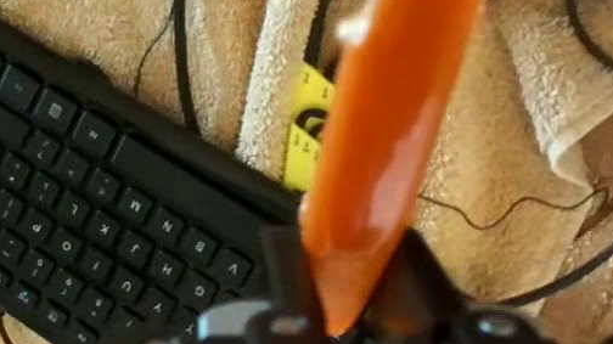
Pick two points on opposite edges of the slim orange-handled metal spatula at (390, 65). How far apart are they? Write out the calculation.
True span ≈ 1.8 cm
Endpoints: (340, 50), (455, 86)
Span in the image = √((455 - 340)² + (86 - 50)²) = 121 px
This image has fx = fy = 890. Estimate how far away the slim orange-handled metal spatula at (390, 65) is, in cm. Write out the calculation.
Distance = focal length · true span / span in the image = 890 · 1.8 / 121 = 13.2 cm
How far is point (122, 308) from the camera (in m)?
0.45
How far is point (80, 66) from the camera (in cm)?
44.1
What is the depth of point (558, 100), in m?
0.36
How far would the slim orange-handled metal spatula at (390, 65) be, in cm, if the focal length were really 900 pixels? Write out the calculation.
Distance = focal length · true span / span in the image = 900 · 1.8 / 121 = 13.4 cm
